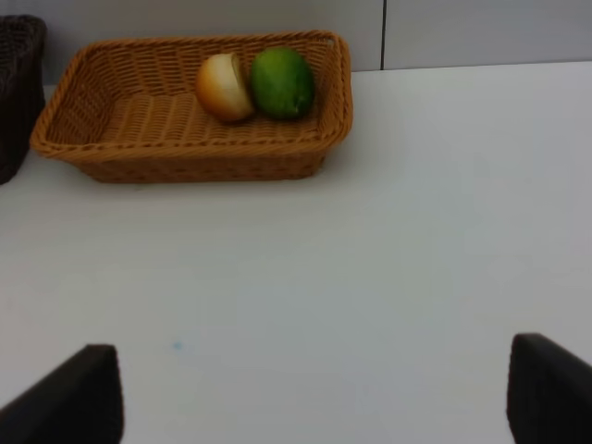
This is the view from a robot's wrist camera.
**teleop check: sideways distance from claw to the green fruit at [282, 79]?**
That's 1.4 cm to the left.

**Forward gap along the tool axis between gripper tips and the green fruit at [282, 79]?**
Estimated 43.6 cm.

